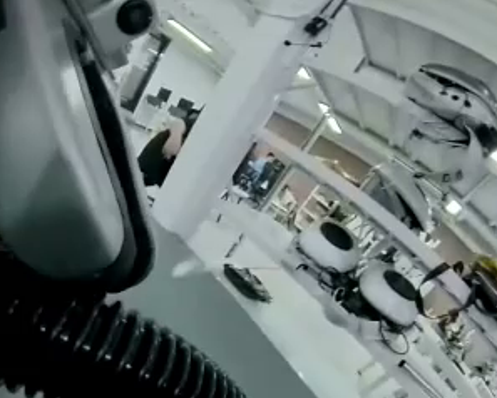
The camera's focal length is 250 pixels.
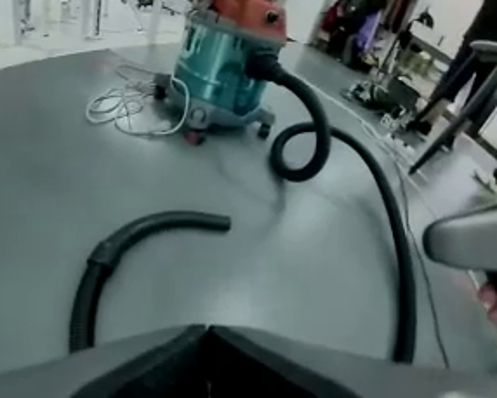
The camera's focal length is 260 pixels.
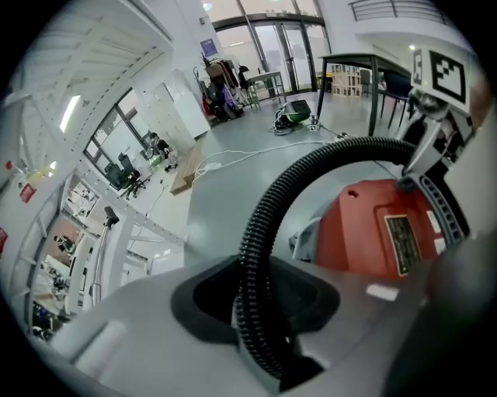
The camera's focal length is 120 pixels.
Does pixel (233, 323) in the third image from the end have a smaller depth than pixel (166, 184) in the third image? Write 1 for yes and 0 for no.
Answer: 1
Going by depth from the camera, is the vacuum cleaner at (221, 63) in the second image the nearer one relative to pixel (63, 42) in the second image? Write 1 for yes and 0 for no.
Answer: 1
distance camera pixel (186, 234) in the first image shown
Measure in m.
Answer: 1.5 m
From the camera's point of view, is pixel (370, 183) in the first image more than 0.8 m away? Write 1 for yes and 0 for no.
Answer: 1
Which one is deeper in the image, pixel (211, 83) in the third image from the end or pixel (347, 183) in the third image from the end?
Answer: pixel (211, 83) in the third image from the end
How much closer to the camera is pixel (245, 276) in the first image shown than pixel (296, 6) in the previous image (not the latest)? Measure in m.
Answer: 1.6 m
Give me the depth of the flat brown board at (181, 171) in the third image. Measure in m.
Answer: 1.8 m
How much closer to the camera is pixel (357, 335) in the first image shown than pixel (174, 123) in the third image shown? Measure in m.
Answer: 1.4 m
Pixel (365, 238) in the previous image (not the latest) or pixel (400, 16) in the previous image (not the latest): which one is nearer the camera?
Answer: pixel (365, 238) in the previous image (not the latest)
